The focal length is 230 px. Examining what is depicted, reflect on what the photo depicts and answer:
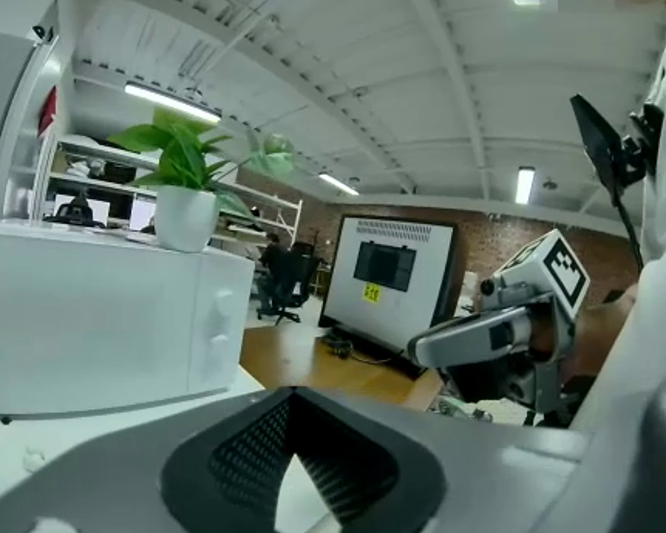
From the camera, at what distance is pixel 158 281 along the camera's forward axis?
0.252 metres

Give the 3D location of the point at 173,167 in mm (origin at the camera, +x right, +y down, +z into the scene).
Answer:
(-195, -130, 239)

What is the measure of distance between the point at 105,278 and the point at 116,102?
4019mm

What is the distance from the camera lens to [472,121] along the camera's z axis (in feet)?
6.902

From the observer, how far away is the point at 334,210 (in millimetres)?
4970

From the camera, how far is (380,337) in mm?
776

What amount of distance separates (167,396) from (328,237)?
469.5cm

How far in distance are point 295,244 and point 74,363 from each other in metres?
2.826

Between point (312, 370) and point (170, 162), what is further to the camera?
point (312, 370)

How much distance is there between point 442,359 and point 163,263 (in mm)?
330

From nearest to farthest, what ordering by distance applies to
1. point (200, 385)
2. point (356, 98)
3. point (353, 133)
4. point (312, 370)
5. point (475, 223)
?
point (200, 385) < point (312, 370) < point (356, 98) < point (353, 133) < point (475, 223)

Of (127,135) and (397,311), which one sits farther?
(397,311)

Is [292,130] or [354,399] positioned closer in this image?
[354,399]

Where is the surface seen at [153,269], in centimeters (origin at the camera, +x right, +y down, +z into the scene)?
(-22.9, 0.2, 24.5)

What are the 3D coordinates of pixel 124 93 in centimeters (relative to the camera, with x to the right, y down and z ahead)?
(-264.5, -243.8, 194.3)

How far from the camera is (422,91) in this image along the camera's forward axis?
2080 millimetres

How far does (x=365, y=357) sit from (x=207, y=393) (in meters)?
0.565

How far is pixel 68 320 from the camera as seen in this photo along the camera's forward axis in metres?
0.163

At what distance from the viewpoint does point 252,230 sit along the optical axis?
3.644 m

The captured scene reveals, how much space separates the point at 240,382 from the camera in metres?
0.420

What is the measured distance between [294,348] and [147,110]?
4.010m

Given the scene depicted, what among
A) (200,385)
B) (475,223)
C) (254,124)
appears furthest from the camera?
(475,223)

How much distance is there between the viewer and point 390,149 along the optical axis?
3479 mm
